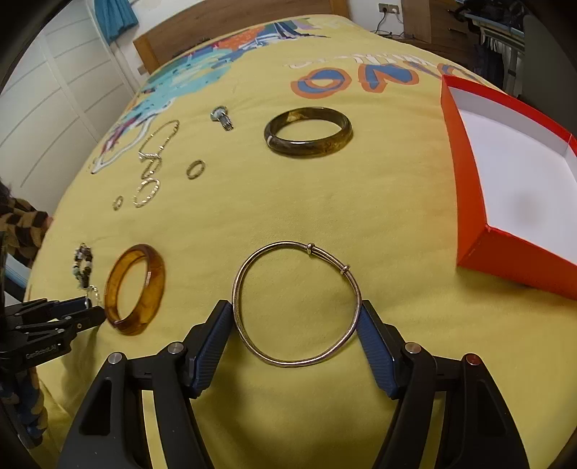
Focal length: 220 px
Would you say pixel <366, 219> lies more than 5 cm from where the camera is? Yes.
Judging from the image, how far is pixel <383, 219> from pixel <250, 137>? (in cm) About 14.6 cm.
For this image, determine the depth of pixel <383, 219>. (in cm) About 12.1 cm.
